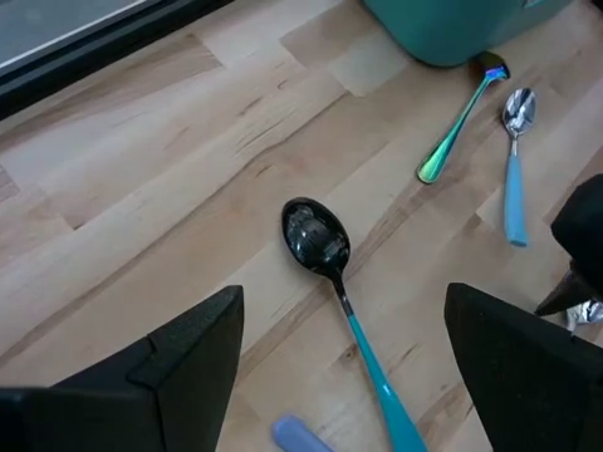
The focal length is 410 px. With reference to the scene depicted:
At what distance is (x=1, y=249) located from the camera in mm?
252

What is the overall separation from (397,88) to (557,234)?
7.21 inches

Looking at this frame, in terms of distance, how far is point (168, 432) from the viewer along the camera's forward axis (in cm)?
6.4

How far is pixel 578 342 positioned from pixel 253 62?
318 millimetres

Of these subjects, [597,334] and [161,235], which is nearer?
[161,235]

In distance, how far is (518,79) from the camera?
1.258 feet

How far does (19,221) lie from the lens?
25.9 centimetres

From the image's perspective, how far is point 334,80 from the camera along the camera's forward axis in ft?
1.123

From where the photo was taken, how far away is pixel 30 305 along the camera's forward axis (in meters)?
0.243

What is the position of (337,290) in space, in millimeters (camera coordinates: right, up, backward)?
(24, -43, -268)

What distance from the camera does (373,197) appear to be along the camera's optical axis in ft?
1.019

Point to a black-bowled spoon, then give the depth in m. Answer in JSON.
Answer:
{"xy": [337, 283], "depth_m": 0.268}

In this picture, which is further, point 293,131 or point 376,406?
point 293,131

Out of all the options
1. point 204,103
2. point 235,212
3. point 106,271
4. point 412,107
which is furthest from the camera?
point 412,107

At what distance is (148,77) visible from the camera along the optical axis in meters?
0.312

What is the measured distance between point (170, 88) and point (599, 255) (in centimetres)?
30.7

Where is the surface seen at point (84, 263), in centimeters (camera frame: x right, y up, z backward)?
(-13.6, -2.3, -25.7)
